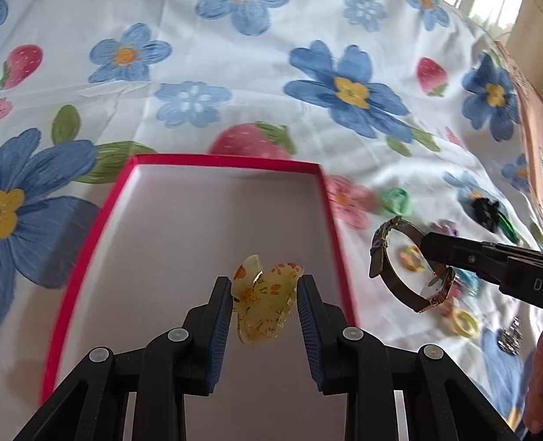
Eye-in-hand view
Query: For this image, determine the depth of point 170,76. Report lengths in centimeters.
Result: Approximately 41.0 centimeters
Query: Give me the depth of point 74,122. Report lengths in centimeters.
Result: Approximately 31.6 centimeters
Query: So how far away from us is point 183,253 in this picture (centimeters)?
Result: Approximately 24.7 centimeters
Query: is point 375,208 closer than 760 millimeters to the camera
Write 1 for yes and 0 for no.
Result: 1
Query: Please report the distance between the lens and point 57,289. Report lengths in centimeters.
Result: Approximately 18.8 centimeters
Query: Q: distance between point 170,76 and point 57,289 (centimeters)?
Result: Approximately 38.8 centimeters
